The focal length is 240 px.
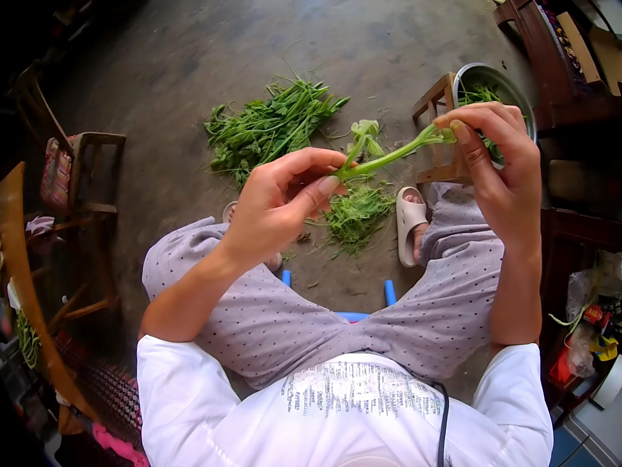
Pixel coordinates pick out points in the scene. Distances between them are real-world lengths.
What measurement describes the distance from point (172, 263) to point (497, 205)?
0.386 m

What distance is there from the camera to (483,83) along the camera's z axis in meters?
0.377

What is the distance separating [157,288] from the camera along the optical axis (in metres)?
0.292

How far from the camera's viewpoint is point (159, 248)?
313 mm

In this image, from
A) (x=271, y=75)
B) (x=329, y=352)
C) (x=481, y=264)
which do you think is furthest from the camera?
(x=271, y=75)

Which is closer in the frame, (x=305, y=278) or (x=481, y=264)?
(x=481, y=264)

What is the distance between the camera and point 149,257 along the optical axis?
0.313 meters

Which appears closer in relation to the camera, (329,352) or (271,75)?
(329,352)

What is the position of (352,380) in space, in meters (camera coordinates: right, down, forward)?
(0.051, 0.196, 0.274)

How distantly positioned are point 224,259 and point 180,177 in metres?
0.707

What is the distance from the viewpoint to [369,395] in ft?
0.791

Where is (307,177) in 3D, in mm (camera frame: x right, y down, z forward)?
(-4, -53, 225)

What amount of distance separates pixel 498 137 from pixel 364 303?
0.736m

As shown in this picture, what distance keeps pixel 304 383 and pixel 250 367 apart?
164mm

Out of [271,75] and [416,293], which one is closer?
[416,293]

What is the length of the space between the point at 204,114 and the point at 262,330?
2.367ft

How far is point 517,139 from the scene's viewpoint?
110 mm

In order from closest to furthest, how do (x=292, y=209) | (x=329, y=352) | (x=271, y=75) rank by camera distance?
(x=292, y=209) < (x=329, y=352) < (x=271, y=75)

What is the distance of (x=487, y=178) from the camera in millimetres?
135

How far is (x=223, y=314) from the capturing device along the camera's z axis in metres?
0.344

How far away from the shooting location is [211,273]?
0.201m

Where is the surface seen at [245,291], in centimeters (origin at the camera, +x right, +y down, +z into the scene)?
(-11.3, 9.8, 39.0)

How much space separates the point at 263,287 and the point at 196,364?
205 millimetres
